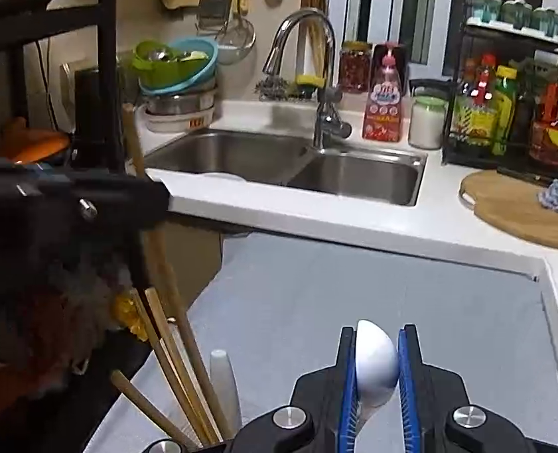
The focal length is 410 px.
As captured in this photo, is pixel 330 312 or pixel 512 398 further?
pixel 330 312

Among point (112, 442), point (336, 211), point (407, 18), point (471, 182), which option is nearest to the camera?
point (112, 442)

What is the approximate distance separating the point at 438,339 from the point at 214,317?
0.302m

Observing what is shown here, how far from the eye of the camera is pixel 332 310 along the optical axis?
0.548 metres

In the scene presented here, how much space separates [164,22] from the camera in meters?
1.269

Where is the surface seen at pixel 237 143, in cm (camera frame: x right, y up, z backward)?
(-12.9, 24.7, -121.3)

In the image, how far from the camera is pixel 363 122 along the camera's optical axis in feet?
3.638

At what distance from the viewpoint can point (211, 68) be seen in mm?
1134

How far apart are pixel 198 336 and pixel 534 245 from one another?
1.819 feet

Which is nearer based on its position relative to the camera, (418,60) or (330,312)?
(330,312)

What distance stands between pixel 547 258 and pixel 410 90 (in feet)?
2.365

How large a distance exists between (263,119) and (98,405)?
3.099ft

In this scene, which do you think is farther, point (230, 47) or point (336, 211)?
point (230, 47)

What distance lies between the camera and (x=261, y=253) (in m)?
0.688

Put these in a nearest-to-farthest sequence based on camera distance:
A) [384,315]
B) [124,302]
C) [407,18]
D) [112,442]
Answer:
[112,442] < [384,315] < [124,302] < [407,18]

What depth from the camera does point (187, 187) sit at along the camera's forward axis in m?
0.820

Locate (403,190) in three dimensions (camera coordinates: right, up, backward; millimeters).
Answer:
(301, 91, -960)

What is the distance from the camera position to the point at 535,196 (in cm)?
73.1

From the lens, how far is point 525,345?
445 millimetres

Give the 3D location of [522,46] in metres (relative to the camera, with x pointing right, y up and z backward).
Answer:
(0.606, 0.487, -0.851)

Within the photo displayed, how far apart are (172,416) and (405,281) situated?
1.267 feet

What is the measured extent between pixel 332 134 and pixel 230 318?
65.9 centimetres

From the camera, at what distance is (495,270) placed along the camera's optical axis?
1.948 ft
